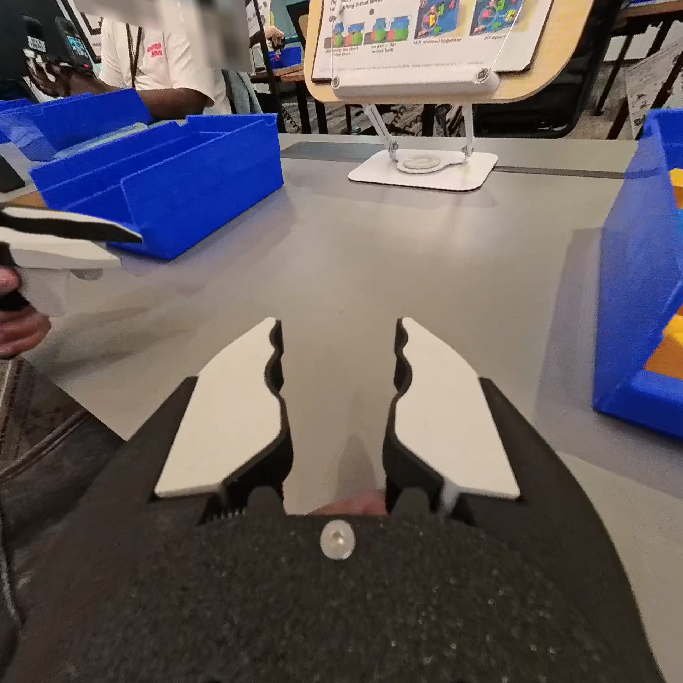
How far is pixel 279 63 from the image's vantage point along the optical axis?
248.3cm

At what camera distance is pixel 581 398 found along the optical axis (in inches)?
7.59

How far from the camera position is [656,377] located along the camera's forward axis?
0.462 feet

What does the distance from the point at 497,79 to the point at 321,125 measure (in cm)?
301.3

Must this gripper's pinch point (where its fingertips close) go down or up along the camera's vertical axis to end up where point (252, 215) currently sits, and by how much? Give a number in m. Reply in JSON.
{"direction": "up", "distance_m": 0.190}

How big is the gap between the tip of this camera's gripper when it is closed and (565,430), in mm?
160

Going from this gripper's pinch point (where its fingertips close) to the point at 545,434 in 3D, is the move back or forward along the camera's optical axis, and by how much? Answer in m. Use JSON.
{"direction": "forward", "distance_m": 0.037}

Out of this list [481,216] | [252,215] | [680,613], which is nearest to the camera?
[680,613]

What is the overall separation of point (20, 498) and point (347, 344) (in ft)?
1.022

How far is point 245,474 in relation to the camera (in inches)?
2.51

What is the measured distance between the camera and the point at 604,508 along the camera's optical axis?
15.1cm

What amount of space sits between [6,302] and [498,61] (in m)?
0.517

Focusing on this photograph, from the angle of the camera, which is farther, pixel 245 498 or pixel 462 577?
pixel 245 498

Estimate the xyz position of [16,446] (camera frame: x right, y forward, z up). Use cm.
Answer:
(-58.7, 51.7, -19.0)

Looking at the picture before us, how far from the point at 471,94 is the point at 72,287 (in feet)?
1.774

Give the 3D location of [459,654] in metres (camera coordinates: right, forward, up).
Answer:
(0.016, 0.038, -0.042)

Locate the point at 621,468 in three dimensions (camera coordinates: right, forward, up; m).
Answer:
(0.159, 0.162, -0.072)

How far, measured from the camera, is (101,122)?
75.3cm

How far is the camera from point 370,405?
0.207 meters

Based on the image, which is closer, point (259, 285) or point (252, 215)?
point (259, 285)

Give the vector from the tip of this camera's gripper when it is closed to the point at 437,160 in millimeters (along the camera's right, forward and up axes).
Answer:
(167, 350, 302)

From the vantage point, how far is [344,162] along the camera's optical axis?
575 millimetres

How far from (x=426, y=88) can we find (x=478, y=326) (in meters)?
0.308

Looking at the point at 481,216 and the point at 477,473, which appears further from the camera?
the point at 481,216

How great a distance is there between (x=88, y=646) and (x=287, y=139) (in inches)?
36.09

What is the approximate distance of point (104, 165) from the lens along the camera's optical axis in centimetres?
44.2

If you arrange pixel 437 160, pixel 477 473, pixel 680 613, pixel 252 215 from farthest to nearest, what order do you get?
pixel 437 160 > pixel 252 215 > pixel 680 613 > pixel 477 473
